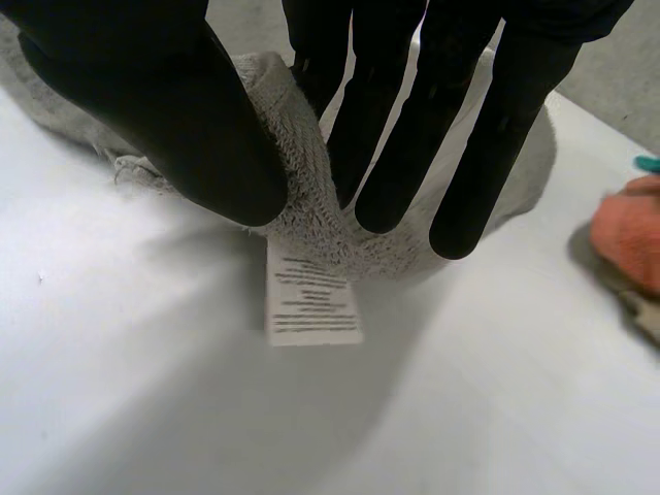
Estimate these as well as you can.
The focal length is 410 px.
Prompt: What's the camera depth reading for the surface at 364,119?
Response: ~130 mm

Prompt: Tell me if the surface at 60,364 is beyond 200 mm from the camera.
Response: nope

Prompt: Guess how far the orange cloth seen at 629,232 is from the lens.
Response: ~232 mm

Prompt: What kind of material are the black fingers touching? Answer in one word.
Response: Fabric

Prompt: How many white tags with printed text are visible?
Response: There is one white tag with printed text.

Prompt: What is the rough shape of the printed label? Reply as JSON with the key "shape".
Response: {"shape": "rectangular"}

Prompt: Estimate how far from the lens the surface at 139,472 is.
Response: ~118 mm

